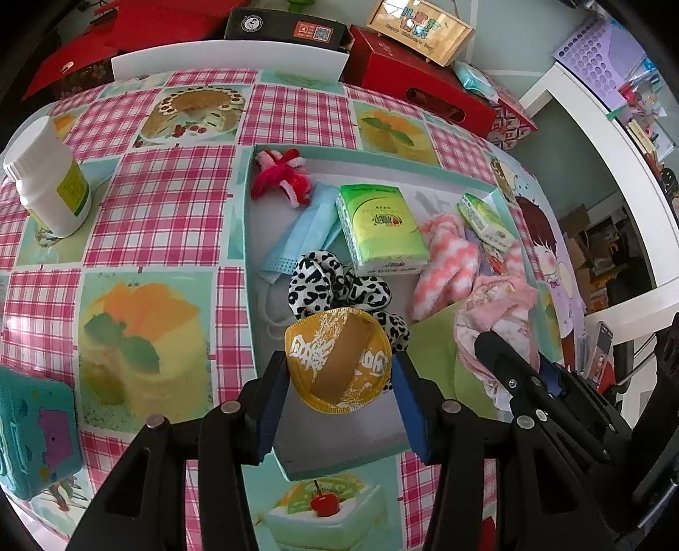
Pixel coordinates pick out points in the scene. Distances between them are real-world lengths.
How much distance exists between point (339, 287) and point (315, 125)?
0.199 metres

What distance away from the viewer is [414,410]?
79 mm

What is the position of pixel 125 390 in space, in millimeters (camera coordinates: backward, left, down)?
(-120, 141, 66)

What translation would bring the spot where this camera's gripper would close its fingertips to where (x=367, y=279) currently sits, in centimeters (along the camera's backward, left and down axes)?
(-2.7, -1.8, -4.2)

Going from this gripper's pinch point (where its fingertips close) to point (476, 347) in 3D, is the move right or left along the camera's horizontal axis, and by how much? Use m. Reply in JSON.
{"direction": "right", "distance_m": 0.082}

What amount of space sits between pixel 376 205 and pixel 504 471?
0.155 meters

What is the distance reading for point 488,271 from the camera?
0.196 m

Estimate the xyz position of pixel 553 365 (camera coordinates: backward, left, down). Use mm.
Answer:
(-117, -135, 47)

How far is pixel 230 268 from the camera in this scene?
0.552 ft

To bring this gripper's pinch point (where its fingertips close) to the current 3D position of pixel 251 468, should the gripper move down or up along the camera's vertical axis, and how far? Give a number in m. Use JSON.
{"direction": "down", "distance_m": 0.079}

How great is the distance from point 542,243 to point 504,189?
0.108 meters

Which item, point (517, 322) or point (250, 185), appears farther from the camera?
point (250, 185)

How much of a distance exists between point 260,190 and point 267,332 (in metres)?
0.101

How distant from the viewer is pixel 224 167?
7.52 inches

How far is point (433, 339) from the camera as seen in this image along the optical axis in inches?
7.32

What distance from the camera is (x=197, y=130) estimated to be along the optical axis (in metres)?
0.192

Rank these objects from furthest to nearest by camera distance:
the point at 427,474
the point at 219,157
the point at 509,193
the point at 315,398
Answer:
the point at 509,193, the point at 219,157, the point at 427,474, the point at 315,398

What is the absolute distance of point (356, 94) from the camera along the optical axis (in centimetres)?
27.9

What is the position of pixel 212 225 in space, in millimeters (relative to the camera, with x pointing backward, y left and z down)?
(-173, 93, -49)

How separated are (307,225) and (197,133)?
160 millimetres

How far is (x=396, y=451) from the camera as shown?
0.139m

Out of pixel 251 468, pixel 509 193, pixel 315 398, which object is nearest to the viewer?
pixel 315 398

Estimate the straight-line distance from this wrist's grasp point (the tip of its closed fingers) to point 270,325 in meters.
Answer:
0.055

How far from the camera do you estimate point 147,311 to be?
0.140 meters

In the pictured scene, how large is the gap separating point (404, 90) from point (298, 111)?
26.7 cm

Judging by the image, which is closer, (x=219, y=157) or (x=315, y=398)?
(x=315, y=398)
